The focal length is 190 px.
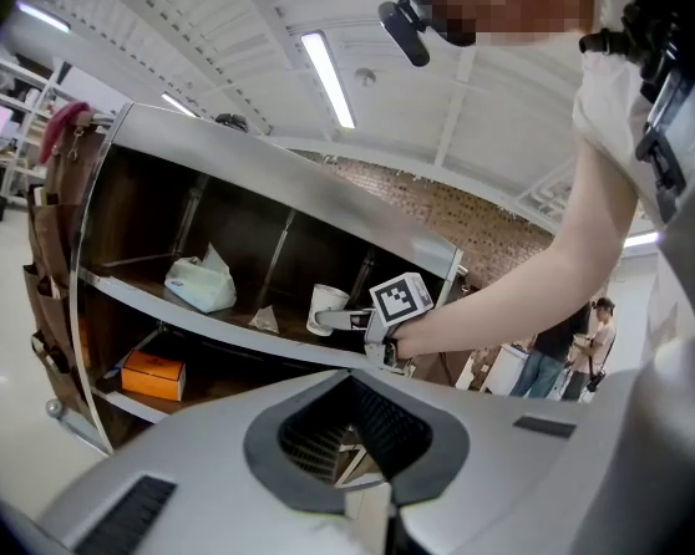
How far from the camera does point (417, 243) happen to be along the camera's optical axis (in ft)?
1.148

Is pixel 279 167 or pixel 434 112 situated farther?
pixel 434 112

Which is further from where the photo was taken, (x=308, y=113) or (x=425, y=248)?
(x=308, y=113)

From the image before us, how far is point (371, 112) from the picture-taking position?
1.889m

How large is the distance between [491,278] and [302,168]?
2632 mm

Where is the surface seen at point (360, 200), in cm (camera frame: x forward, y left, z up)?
(29.5, -2.2, 12.6)

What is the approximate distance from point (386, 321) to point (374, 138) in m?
3.001

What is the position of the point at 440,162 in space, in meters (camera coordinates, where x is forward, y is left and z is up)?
(2.138, -1.238, 1.529)

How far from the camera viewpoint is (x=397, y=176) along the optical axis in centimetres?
233.8

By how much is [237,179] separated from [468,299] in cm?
36.8

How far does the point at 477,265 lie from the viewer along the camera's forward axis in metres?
2.115

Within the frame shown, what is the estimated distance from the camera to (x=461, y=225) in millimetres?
2167

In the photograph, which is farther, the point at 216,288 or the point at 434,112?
the point at 434,112

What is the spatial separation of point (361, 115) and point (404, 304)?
275.2cm

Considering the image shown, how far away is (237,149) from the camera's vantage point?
0.218 m

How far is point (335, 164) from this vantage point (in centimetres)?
250.1

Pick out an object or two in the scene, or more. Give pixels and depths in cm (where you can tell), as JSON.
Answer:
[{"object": "white bag", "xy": [198, 284], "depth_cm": 31.6}, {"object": "orange box", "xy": [151, 377]}]

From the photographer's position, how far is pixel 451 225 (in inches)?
86.35
